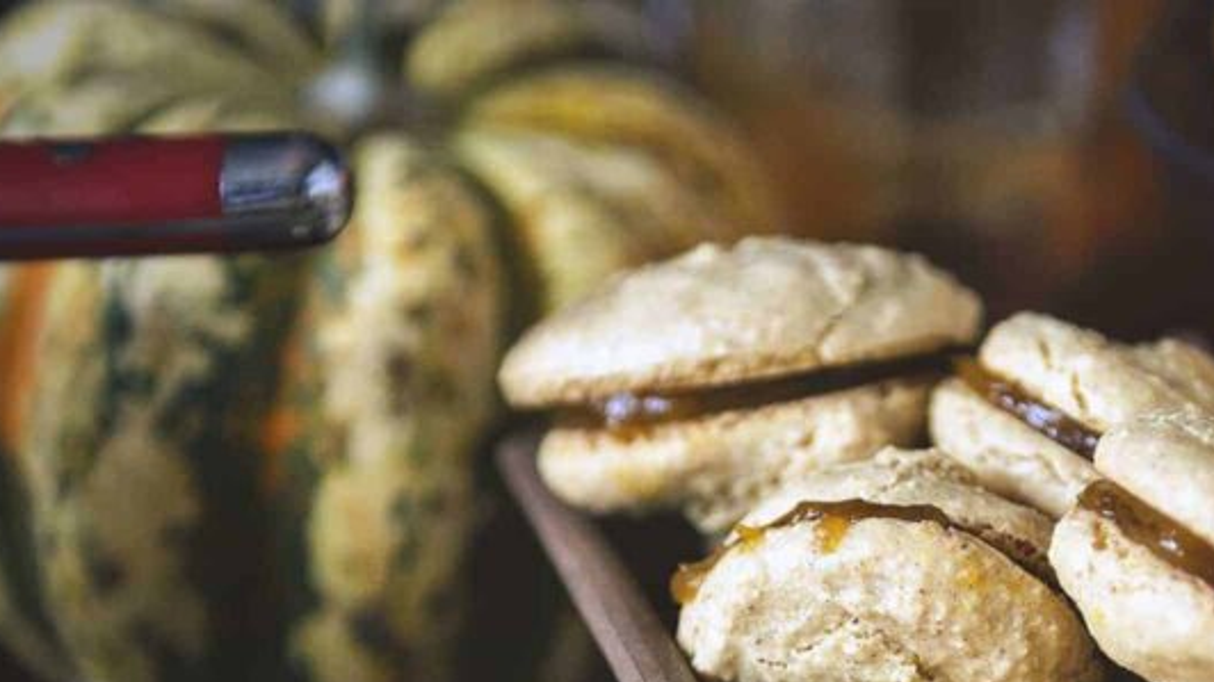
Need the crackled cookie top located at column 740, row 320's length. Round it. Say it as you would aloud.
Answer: Five centimetres.
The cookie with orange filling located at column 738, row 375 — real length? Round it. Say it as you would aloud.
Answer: Five centimetres.
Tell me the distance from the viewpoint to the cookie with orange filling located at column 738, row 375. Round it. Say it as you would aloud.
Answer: Thirty-one centimetres.
